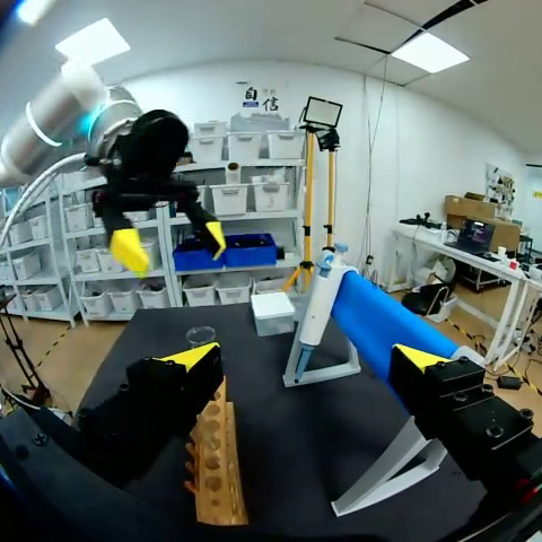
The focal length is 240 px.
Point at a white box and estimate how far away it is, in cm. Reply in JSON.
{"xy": [273, 311], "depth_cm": 61.2}
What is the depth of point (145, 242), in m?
1.713
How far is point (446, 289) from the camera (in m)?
1.396
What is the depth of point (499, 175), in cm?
305.2
